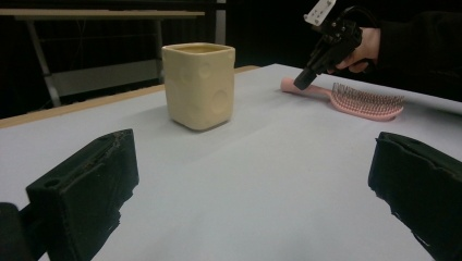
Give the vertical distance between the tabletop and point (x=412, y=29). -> 14.1 cm
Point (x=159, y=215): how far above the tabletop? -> 0.0 cm
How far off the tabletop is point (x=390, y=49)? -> 10.8 cm
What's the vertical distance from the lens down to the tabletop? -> 16.0 cm
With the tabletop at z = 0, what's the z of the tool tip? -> 10.2 cm
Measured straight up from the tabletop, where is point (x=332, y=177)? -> 0.0 cm
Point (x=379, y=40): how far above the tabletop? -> 12.1 cm
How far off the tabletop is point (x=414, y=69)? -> 8.0 cm
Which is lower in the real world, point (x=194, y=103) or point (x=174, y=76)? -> Point (x=194, y=103)
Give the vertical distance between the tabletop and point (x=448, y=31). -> 14.1 cm
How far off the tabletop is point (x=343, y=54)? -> 9.7 cm
